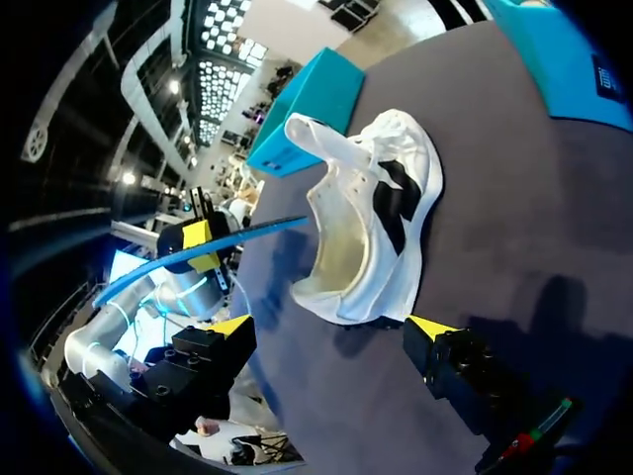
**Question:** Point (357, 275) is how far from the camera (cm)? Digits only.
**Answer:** 17.7

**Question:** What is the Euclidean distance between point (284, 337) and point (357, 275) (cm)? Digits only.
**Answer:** 32.4

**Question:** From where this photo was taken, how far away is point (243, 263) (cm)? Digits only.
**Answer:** 83.7

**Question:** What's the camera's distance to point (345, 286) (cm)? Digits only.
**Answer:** 18.9

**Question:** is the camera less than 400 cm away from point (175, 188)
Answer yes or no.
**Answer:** No.

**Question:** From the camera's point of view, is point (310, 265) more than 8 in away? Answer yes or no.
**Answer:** Yes.

